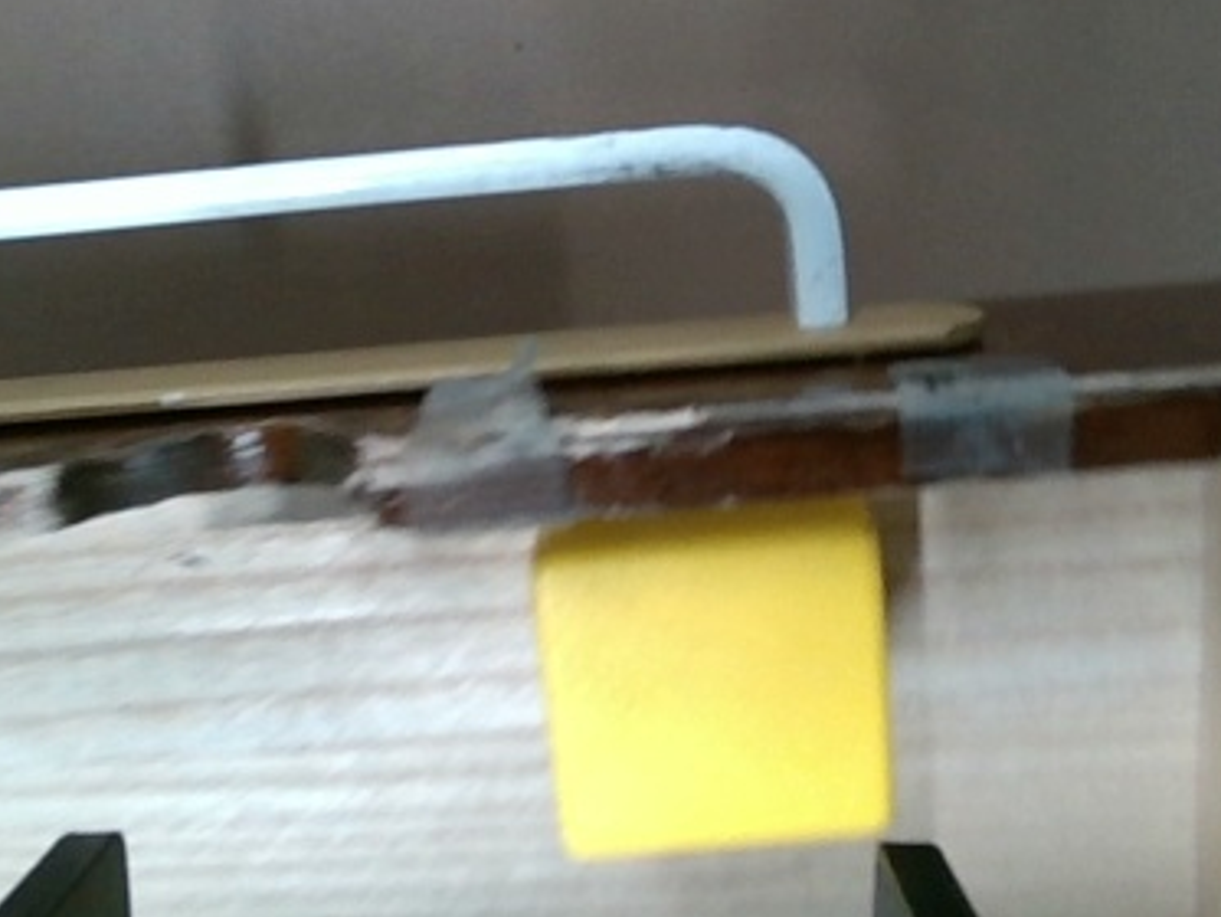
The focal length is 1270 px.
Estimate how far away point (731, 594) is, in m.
0.18
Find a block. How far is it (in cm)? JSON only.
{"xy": [715, 686], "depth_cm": 18.2}
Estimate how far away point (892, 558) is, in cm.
23.3
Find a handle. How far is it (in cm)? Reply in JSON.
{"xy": [296, 188], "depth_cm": 18.0}
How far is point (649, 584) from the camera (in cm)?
17.7
